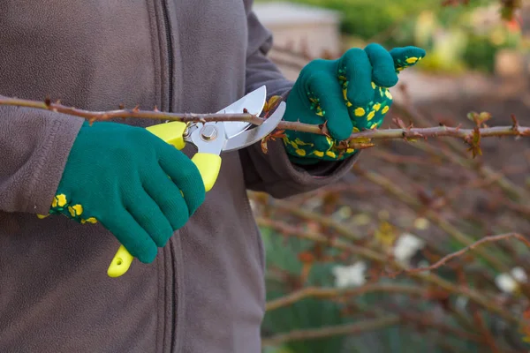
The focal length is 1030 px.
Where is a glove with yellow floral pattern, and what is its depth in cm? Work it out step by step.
Position in the image: (129, 186)
Endpoints: (69, 158), (191, 214)
Size in the image = sqrt((191 - 69)^2 + (214 - 158)^2) = 134 px
Actual size ≈ 10.2 cm
Distance from the camera = focal length * actual size / size in the image = 1030 * 10.2 / 134 = 78.4 cm
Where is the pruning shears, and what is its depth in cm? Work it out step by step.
Position in the image: (209, 147)
Endpoints: (107, 273), (266, 89)
Size in the image = sqrt((266 - 107)^2 + (273 - 89)^2) = 243 px
Actual size ≈ 20.2 cm
Distance from the camera = focal length * actual size / size in the image = 1030 * 20.2 / 243 = 85.6 cm
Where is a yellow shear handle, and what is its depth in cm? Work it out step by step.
Position in the image: (199, 161)
Endpoints: (116, 275), (185, 123)
Size in the image = sqrt((185 - 116)^2 + (275 - 123)^2) = 167 px
Actual size ≈ 13.6 cm
Distance from the camera = focal length * actual size / size in the image = 1030 * 13.6 / 167 = 83.9 cm
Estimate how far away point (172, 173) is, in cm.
79.3
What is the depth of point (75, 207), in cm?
77.6
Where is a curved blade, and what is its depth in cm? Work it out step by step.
Position in the image: (256, 131)
Endpoints: (223, 151), (284, 111)
Size in the image = sqrt((284 - 223)^2 + (151 - 111)^2) = 73 px
Actual size ≈ 6.0 cm
Distance from the camera = focal length * actual size / size in the image = 1030 * 6.0 / 73 = 84.7 cm
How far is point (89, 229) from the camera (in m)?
0.877
